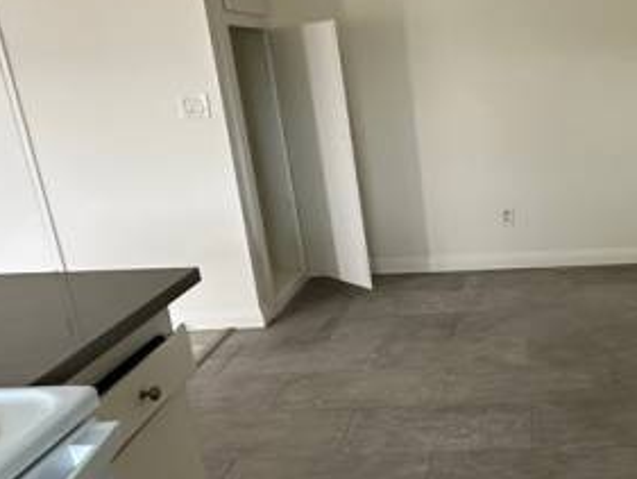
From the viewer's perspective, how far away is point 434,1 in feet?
12.5

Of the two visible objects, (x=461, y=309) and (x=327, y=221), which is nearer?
(x=461, y=309)

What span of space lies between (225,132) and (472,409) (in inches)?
78.0

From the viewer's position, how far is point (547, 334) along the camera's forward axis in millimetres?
3126

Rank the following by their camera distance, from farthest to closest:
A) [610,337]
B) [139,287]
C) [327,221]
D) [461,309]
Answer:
[327,221] → [461,309] → [610,337] → [139,287]

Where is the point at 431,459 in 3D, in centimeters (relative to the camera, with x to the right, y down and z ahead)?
(47, 83, 235)

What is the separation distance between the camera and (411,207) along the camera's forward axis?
14.1 feet

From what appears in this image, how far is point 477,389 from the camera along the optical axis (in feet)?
9.05

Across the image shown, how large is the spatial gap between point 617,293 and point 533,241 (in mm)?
783

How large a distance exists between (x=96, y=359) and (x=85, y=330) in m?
0.06

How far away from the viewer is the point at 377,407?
2.79m

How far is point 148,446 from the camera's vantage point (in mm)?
1552

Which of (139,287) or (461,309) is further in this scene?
(461,309)

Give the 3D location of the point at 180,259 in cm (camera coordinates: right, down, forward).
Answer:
(-68, 10, 394)

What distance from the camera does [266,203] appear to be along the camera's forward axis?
4527 millimetres

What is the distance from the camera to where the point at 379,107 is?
414 centimetres

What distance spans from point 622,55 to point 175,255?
2.99 m

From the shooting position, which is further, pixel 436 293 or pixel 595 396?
pixel 436 293

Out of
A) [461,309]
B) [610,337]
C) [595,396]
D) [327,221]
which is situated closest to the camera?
[595,396]

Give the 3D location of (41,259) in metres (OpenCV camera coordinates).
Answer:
(-1.43, 0.10, 4.13)

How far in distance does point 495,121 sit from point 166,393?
2986 millimetres

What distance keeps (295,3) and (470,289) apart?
2.16 metres

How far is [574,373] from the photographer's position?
107 inches
